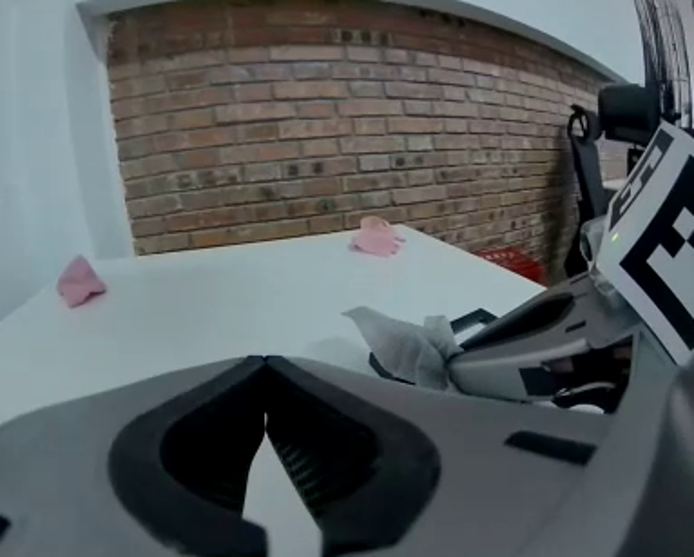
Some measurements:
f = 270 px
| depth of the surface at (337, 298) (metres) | 0.370 |
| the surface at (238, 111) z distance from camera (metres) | 0.620 |
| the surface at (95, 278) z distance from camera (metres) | 0.341 |
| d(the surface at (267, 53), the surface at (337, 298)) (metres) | 0.716 |
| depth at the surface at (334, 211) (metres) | 0.853 |
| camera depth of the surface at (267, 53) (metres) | 0.587 |
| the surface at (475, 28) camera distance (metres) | 0.818 |
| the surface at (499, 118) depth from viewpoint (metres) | 1.000 |
